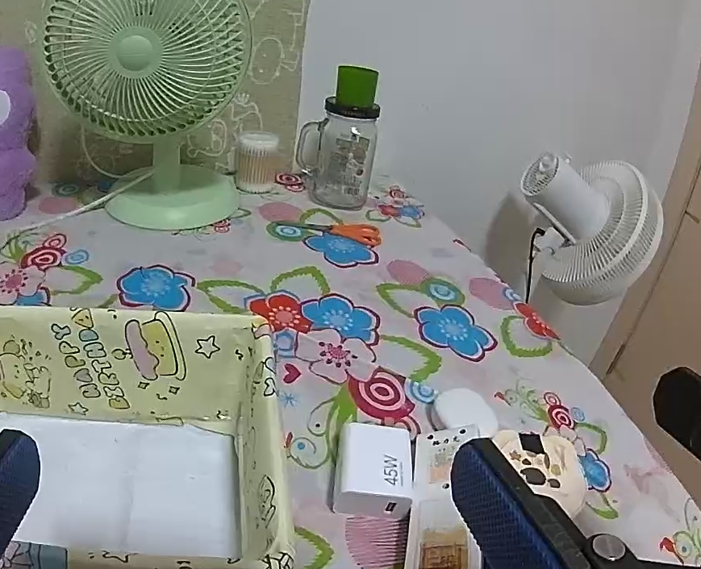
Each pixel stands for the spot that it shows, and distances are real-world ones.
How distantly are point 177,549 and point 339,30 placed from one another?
2.240 ft

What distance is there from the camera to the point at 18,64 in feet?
1.558

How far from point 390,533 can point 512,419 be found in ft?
0.507

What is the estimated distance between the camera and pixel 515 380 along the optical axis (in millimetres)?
423

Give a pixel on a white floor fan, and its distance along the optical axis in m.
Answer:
(593, 230), 0.818 m

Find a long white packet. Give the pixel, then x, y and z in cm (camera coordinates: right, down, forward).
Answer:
(441, 524), at (5.8, 13.6, 26.1)

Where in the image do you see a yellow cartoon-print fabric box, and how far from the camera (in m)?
[109, 367], 0.263 m

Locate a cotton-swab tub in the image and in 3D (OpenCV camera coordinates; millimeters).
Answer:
[258,161], at (-121, -167, 649)

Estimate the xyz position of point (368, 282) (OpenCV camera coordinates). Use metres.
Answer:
(0.019, -0.002, 0.517)

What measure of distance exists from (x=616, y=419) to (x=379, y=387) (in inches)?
9.16

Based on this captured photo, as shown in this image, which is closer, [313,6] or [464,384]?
[464,384]

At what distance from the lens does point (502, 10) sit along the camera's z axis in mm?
745

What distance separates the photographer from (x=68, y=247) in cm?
47.3

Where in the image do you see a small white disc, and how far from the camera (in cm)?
[461, 409], 35.8 cm

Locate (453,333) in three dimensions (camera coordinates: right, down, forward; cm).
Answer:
(10.0, 4.6, 46.8)

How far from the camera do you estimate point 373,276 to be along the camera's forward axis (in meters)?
0.530

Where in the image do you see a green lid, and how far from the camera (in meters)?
(357, 85), 0.586 meters

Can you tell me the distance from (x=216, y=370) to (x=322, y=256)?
0.283 metres

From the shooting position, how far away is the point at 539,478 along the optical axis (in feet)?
0.953

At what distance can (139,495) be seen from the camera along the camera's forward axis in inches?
9.92

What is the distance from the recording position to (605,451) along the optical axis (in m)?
0.366

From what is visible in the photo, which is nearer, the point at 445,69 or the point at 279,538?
the point at 279,538

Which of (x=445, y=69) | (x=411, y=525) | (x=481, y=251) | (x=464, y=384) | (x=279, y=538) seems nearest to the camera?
(x=279, y=538)
